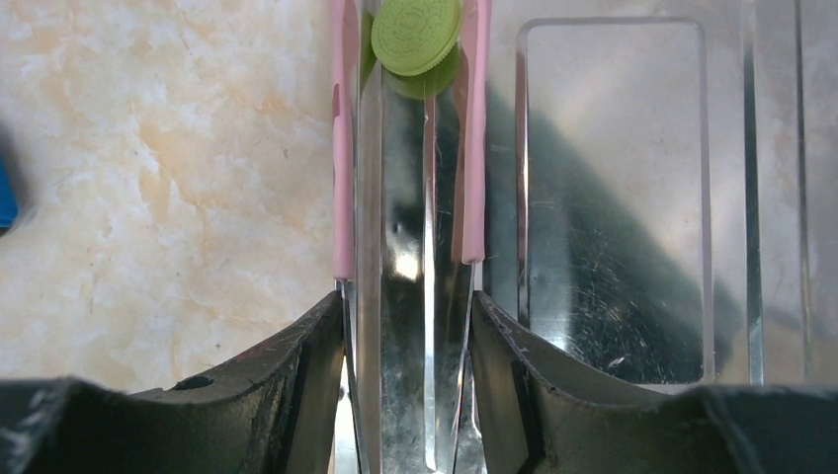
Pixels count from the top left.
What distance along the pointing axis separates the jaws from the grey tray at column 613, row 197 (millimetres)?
64 mm

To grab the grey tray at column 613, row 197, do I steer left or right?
Right

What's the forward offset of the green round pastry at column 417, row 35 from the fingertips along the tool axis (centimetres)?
11.4 cm

